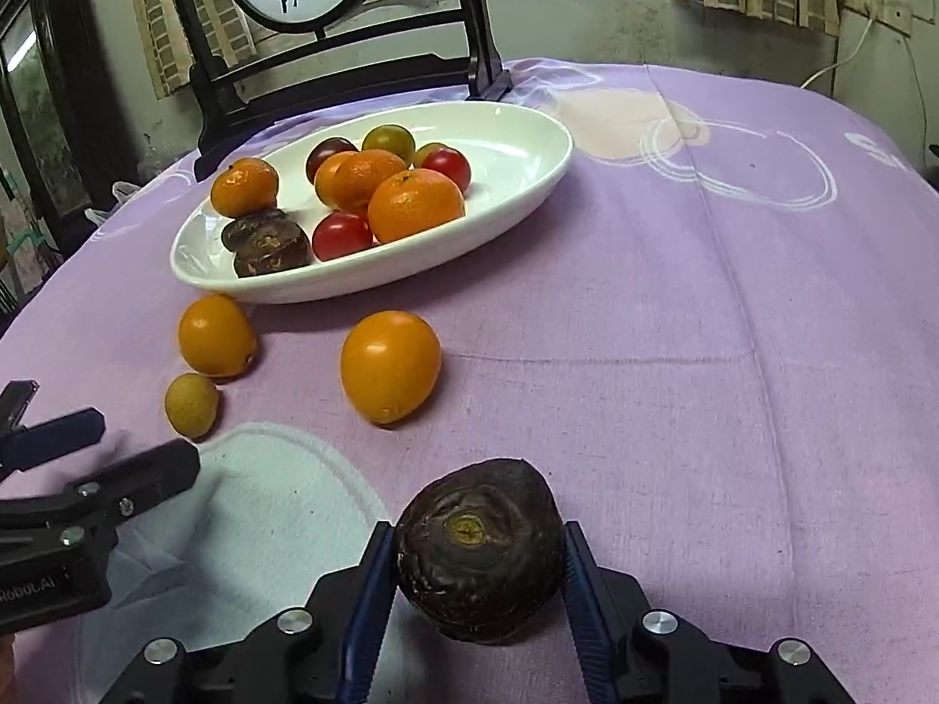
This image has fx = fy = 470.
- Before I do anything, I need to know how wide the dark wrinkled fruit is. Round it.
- 4 cm
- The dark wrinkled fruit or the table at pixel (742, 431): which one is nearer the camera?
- the dark wrinkled fruit
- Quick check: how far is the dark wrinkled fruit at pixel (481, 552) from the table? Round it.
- 10 cm
